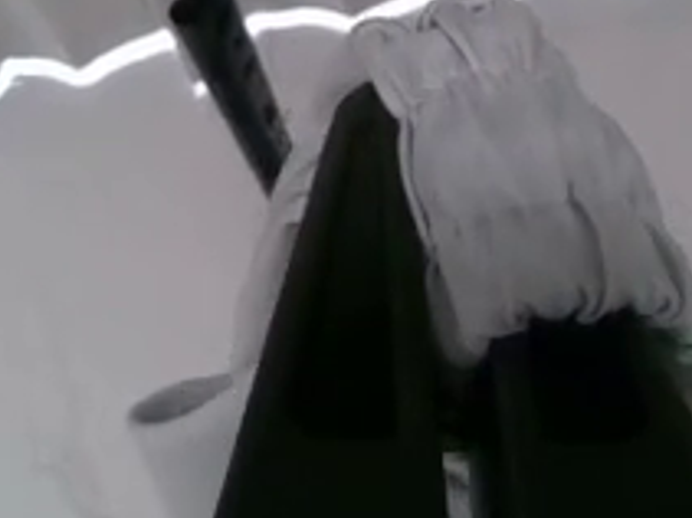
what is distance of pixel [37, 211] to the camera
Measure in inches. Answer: 58.6
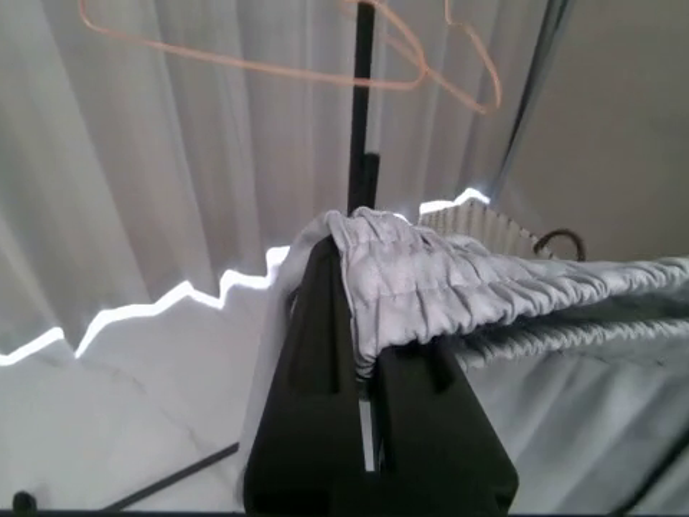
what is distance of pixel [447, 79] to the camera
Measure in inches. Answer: 58.7
